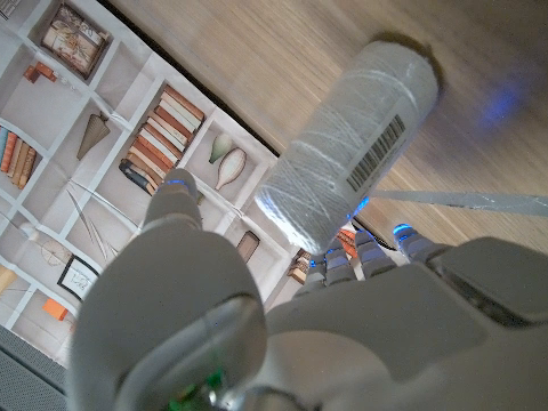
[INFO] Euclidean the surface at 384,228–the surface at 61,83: 891 mm
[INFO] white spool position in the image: 347,144
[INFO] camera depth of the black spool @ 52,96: not found
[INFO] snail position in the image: can't see any snail
